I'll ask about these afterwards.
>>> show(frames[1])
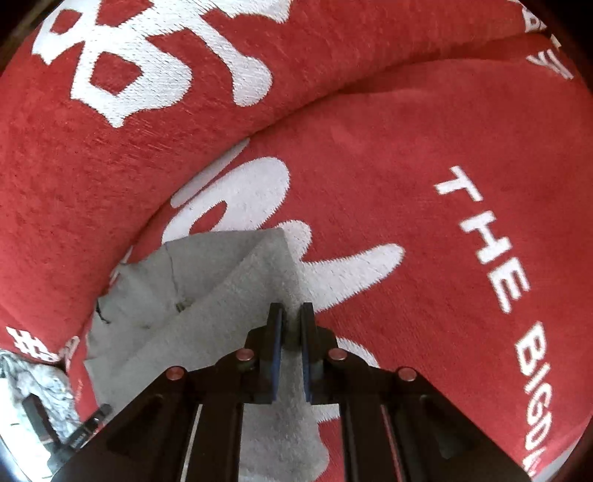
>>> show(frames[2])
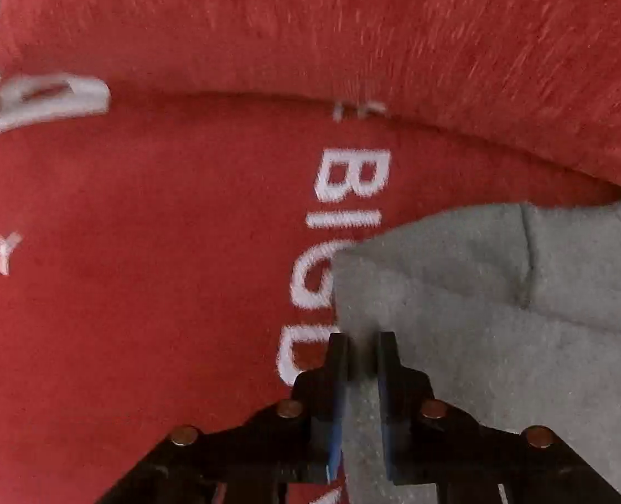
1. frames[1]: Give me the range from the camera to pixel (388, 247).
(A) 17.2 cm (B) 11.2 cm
B
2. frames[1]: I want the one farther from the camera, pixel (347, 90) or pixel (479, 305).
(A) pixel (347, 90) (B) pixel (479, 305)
A
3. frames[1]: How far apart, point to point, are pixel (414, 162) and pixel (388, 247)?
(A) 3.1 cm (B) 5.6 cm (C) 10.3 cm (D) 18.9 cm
B
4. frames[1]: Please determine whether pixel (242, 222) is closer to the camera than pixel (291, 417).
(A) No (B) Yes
A
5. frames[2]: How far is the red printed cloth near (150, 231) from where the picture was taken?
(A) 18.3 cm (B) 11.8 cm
A
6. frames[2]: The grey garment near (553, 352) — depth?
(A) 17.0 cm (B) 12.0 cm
B
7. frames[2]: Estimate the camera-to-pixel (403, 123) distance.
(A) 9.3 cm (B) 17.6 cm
B
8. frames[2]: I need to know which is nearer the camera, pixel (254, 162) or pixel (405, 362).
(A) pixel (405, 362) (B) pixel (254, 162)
A
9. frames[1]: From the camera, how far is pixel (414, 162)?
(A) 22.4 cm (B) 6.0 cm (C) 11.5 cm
C
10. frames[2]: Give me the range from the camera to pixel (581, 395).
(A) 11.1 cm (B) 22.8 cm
A
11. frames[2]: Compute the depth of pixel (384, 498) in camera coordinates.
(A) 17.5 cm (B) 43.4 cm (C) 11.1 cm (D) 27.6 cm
C
